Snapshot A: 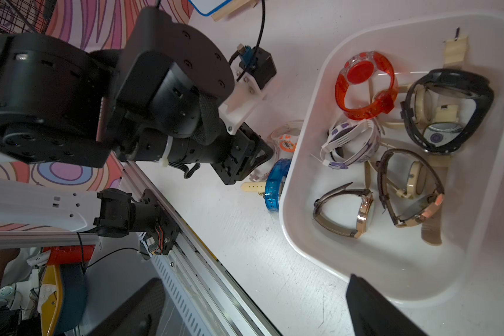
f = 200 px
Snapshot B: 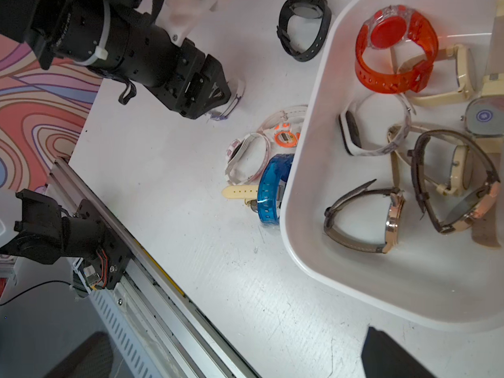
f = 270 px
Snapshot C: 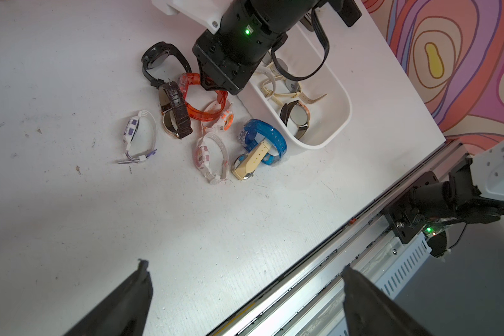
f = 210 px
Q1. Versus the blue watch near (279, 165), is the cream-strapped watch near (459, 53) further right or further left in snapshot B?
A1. right

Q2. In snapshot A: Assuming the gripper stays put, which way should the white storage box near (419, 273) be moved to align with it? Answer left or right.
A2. left

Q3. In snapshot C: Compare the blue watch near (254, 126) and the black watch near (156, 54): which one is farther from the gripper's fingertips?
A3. black watch

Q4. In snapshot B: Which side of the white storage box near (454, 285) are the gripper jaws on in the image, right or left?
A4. left

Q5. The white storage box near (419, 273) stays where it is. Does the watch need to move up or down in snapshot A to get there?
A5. down

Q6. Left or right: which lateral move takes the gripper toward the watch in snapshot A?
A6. right

